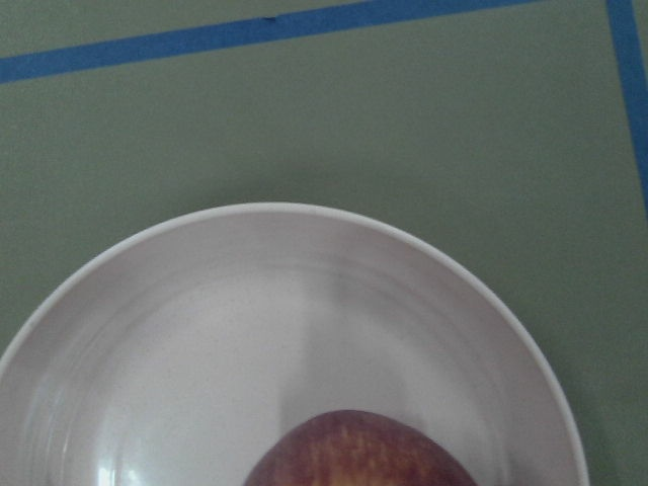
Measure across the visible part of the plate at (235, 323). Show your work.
Real size ≈ 16.9 cm
Edge pixels: (11, 344), (535, 344)
Apparent size = 535 − 11 = 524 px
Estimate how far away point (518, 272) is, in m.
0.178
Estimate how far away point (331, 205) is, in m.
0.181
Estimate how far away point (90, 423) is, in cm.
16.9
